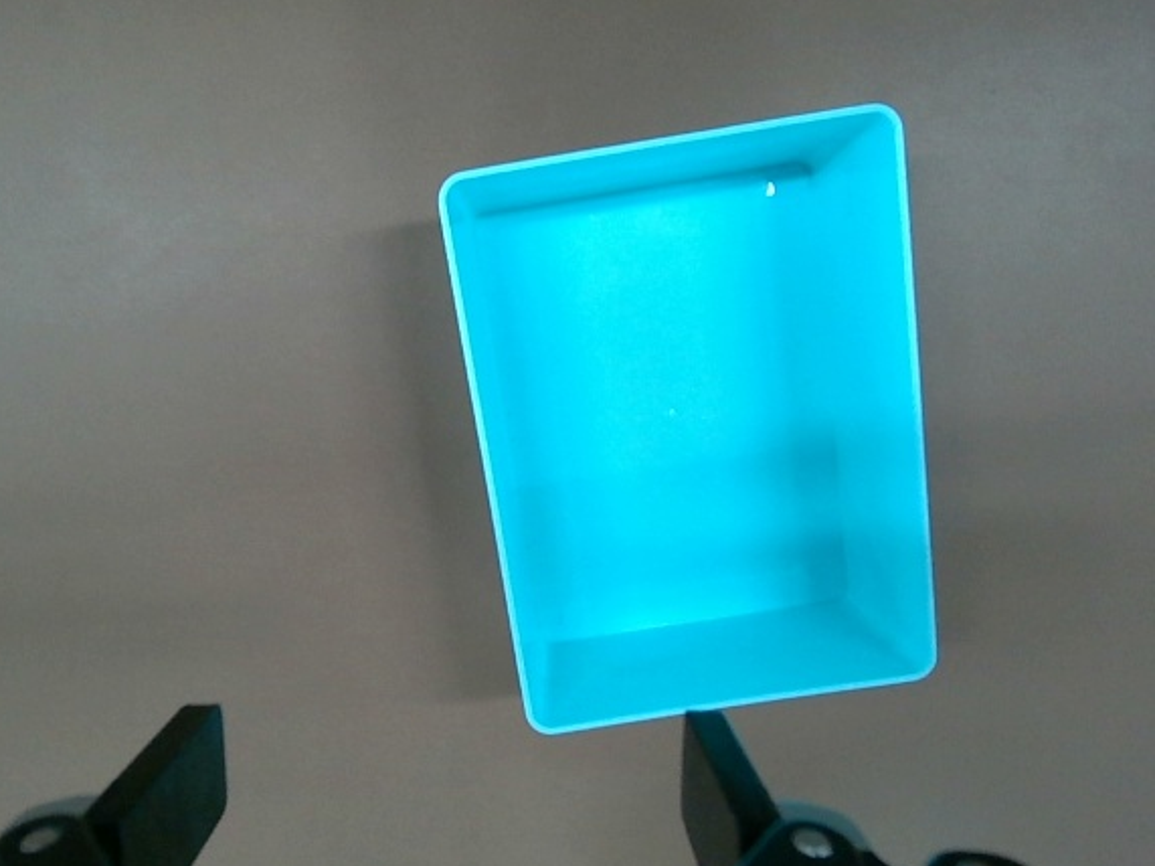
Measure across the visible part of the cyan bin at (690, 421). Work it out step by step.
Real size ≈ 30.8 cm
Edge pixels: (666, 139), (748, 704)
Size in pixels = √((748 − 666)² + (704 − 139)²) = 571 px
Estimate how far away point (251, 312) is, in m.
0.51
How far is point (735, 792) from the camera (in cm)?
11.8
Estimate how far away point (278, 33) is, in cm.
47.7
